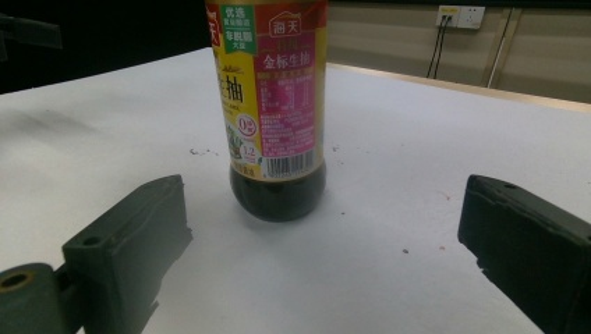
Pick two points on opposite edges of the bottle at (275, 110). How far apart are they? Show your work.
Physical size ~ 5.5 cm
Edges: (223, 110), (324, 110)
Size in the image = 324 - 223 = 101 px
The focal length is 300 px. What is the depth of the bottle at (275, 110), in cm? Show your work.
Depth = focal length * physical size / size in the image = 300 * 5.5 / 101 = 16.3 cm
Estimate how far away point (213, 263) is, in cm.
17.2
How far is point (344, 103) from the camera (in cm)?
37.2
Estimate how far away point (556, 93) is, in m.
1.208
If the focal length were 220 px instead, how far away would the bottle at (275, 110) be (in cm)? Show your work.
Depth = focal length * physical size / size in the image = 220 * 5.5 / 101 = 12.0 cm
